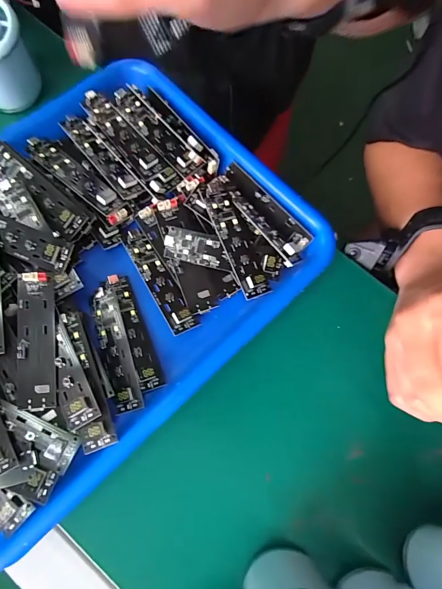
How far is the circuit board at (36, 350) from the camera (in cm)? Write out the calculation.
Edges: (36, 272), (36, 413)
Actual span ≈ 9.3 cm
Span in the image = 413 - 272 = 141 px
Focal length ≈ 320 px
Distance from the camera = focal length · actual span / span in the image = 320 · 9.3 / 141 = 21.1 cm
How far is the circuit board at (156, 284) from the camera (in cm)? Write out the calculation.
Edges: (125, 226), (188, 330)
Actual span ≈ 9.3 cm
Span in the image = √((188 - 125)² + (330 - 226)²) = 122 px
Distance from the camera = focal length · actual span / span in the image = 320 · 9.3 / 122 = 24.4 cm
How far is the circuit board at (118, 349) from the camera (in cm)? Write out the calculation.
Edges: (99, 287), (132, 411)
Actual span ≈ 9.2 cm
Span in the image = √((132 - 99)² + (411 - 287)²) = 128 px
Distance from the camera = focal length · actual span / span in the image = 320 · 9.2 / 128 = 23.0 cm
